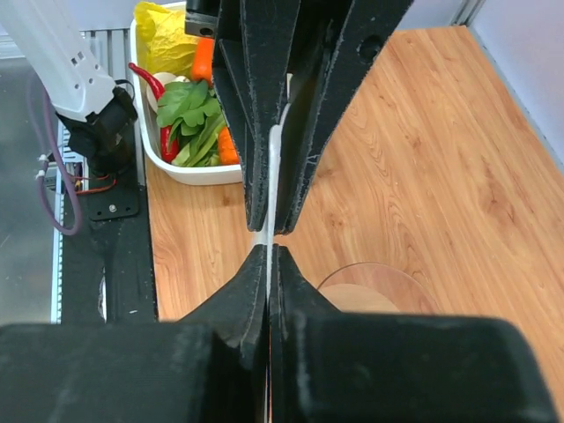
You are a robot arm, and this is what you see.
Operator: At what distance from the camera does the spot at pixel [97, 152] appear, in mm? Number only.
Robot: 499
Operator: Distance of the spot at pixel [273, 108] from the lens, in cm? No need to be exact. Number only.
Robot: 13
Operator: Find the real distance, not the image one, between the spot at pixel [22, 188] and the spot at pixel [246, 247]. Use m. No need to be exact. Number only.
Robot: 0.34
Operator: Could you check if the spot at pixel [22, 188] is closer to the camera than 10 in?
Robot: No
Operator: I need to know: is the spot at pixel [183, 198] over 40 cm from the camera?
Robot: Yes
